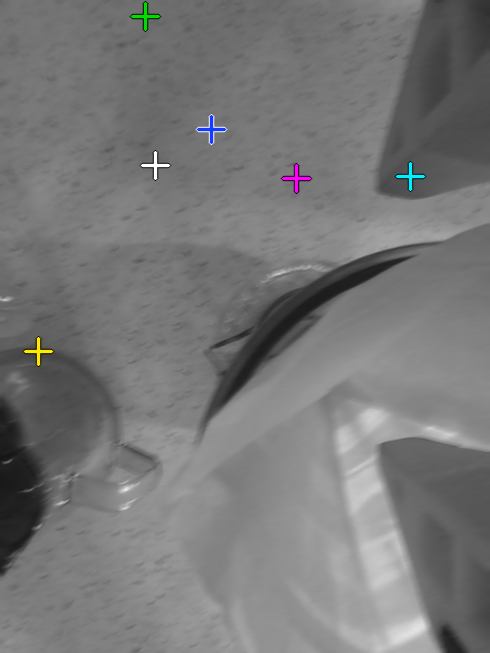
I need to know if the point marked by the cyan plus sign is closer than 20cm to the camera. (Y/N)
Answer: Y
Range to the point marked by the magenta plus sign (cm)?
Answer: Estimated at 24.2cm.
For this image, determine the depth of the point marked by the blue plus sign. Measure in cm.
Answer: I'd say 23.7cm.
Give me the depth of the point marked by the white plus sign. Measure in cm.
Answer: The camera is 23.8cm from the point marked by the white plus sign.
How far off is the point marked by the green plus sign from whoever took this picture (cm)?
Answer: 22.8cm.
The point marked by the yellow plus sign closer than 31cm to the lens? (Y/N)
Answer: Y
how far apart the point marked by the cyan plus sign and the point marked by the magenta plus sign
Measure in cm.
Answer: Somewhere around 17.2cm.
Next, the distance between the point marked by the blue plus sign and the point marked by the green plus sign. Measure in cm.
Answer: Straight line: 7.2cm.
